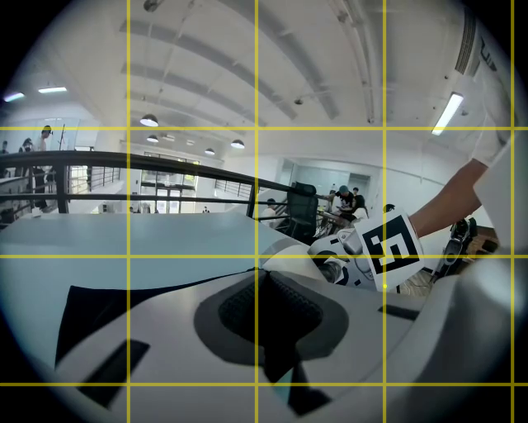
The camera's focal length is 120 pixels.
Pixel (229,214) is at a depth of 2.5 ft.
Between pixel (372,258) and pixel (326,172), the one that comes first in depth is pixel (372,258).
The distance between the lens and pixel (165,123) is 13.3 ft.
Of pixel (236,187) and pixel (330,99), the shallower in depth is pixel (330,99).
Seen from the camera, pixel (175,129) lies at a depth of 15.7 ft.
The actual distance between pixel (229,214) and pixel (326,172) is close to 18.5 ft.
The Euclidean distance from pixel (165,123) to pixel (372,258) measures 23.9 ft.
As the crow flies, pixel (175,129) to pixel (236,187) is 14.5 ft.
